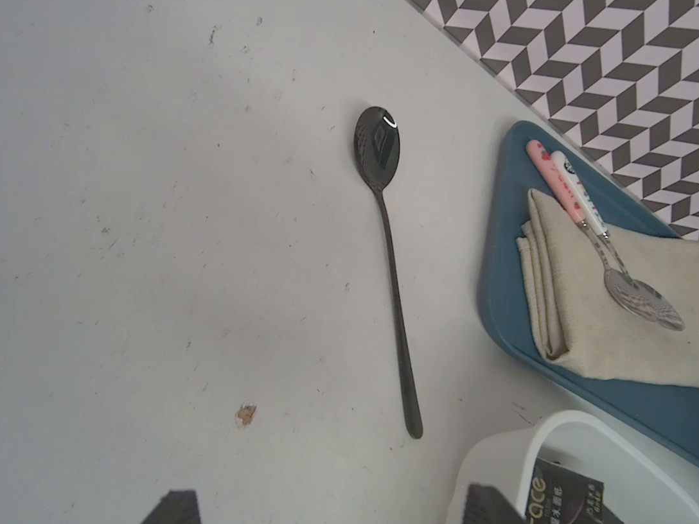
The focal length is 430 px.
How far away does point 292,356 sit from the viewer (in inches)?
9.80

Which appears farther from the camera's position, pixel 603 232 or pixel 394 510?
pixel 603 232

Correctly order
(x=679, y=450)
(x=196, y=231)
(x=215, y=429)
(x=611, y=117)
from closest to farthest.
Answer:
(x=215, y=429), (x=196, y=231), (x=679, y=450), (x=611, y=117)

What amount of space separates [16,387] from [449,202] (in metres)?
0.307

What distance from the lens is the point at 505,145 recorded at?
1.369 feet

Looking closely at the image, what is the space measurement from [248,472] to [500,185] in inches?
11.77

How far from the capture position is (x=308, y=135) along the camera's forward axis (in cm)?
30.5

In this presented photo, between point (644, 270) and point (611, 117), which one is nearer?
point (644, 270)

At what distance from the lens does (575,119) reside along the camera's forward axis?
0.476 meters

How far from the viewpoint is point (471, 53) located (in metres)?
0.449

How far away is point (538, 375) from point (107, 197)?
31.9cm

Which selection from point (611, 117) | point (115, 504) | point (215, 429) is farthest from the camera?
point (611, 117)

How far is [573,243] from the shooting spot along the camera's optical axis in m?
0.379

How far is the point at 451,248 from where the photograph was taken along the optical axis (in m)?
0.343

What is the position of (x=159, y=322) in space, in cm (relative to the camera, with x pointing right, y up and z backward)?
(-9.9, -3.0, -21.5)

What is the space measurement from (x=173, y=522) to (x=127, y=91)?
0.239 m

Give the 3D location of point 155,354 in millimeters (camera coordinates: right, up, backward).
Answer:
(-99, -44, -210)

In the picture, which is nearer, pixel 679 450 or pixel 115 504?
pixel 115 504

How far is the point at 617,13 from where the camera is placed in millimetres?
394

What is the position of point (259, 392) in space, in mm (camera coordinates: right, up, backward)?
(-50, -66, -233)

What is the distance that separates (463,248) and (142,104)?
25.0cm

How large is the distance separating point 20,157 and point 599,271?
0.425 metres

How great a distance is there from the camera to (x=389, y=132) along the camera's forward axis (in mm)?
324
